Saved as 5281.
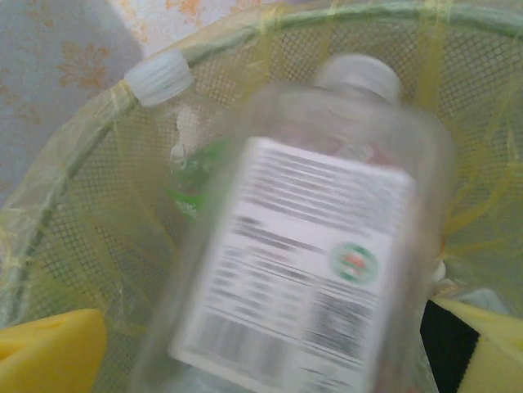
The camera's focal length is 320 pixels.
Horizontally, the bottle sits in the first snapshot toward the right.
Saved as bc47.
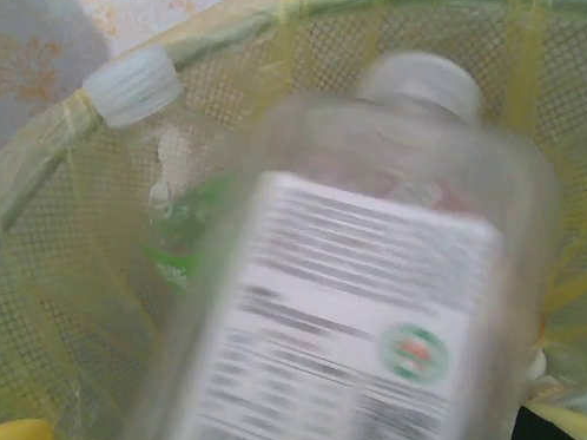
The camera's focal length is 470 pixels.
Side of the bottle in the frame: right.
